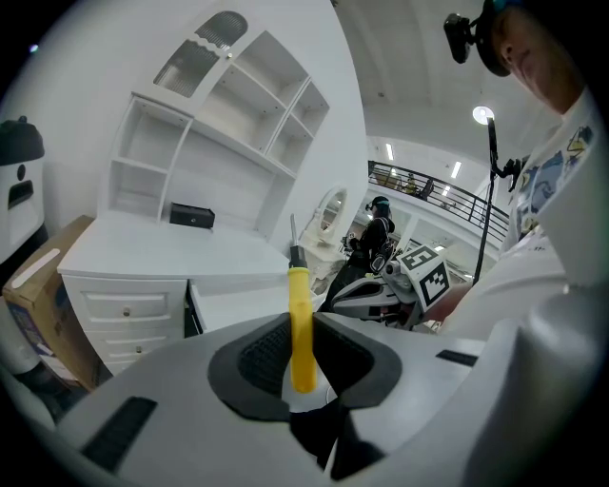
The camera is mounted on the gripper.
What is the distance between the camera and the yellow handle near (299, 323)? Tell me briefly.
Approximately 0.10 m.
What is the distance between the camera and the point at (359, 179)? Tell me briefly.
Maybe 2.03 m.
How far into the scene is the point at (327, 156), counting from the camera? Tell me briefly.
Around 1.19 m.
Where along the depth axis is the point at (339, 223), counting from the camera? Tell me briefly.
It's 2.06 m away.
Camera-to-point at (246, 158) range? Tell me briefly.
Maybe 0.86 m.
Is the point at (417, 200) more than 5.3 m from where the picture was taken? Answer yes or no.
No.
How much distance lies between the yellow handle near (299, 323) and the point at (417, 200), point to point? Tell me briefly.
~4.71 m
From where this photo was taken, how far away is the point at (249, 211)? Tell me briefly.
Close to 1.07 m.
